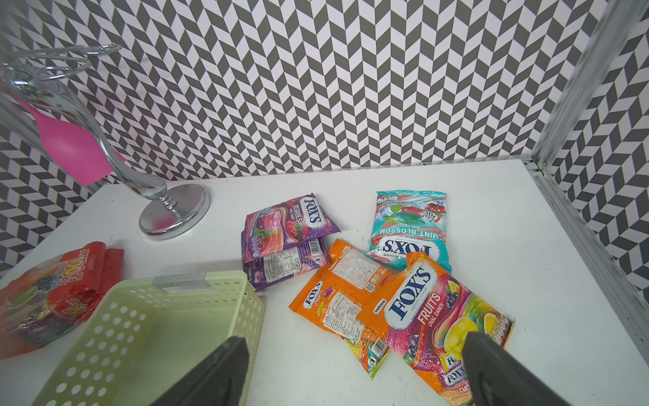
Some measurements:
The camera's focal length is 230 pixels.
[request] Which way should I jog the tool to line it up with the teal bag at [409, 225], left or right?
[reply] right
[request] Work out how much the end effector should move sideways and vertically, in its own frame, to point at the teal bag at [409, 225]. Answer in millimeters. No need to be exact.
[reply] right: 120 mm / down: 108 mm
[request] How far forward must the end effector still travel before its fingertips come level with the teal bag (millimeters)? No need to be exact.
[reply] roughly 285 mm
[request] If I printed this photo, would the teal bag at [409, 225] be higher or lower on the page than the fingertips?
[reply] higher
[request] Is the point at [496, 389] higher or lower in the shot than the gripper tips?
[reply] lower
